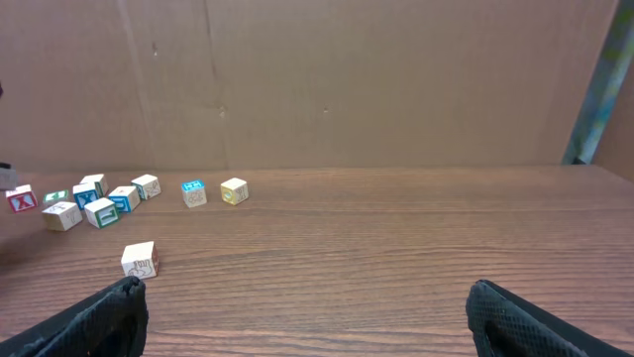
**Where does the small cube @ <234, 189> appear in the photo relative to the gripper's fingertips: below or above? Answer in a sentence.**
In the photo, the small cube @ <234, 189> is above the gripper's fingertips.

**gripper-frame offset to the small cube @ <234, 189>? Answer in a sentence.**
It's 12.7 cm left, 15.5 cm down and 37.5 cm forward in the gripper's frame.

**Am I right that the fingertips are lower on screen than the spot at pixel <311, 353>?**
No.

